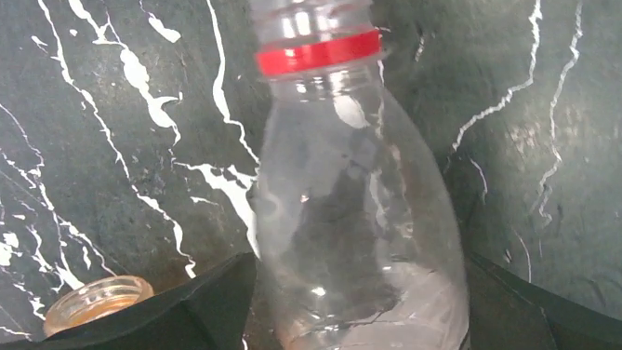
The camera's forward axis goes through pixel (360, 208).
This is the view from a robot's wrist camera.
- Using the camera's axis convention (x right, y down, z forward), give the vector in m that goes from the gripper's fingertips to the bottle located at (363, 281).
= [0.003, 0.002, -0.033]
